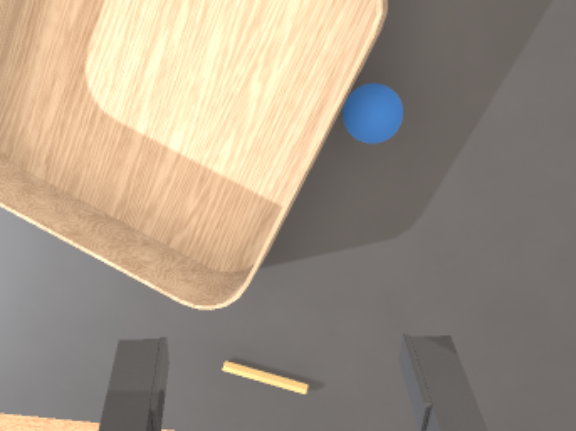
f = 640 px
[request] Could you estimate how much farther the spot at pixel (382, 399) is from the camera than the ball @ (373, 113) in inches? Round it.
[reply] 4
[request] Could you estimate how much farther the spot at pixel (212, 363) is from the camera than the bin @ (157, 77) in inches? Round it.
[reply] 3
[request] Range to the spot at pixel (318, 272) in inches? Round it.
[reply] 20
